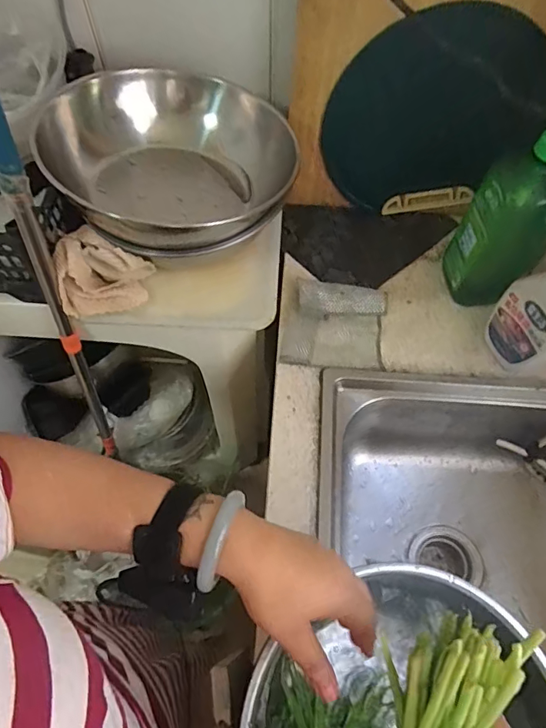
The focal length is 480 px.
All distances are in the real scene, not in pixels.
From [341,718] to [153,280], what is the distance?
21.54 inches

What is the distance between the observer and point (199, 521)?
33.6 cm

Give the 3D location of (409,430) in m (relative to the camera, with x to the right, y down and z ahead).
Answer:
(0.212, 0.106, 0.763)

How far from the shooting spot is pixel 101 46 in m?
1.08

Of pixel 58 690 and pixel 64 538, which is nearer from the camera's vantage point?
pixel 58 690

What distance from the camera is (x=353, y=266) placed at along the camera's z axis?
2.739ft

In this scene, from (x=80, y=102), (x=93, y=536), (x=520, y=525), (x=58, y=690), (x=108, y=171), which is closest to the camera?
(x=58, y=690)

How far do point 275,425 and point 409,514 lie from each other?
30.2 cm

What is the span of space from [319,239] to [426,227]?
17.2 cm

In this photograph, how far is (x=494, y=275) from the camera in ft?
2.17

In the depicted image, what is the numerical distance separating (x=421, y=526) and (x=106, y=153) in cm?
71.9

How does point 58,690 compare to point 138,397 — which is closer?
point 58,690

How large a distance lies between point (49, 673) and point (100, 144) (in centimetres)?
58.8

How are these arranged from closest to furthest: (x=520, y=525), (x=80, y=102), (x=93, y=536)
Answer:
(x=93, y=536), (x=80, y=102), (x=520, y=525)

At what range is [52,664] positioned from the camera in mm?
268

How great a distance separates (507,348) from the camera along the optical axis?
2.166ft

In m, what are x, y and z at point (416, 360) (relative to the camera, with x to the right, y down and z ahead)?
(0.199, -0.003, 0.688)

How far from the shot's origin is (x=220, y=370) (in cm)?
75.7

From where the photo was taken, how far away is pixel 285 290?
0.71 m

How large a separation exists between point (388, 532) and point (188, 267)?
20.03 inches

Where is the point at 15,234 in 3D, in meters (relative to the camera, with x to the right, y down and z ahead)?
(-0.285, -0.141, 0.523)

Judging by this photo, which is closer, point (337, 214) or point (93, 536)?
point (93, 536)

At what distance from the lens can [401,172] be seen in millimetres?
768
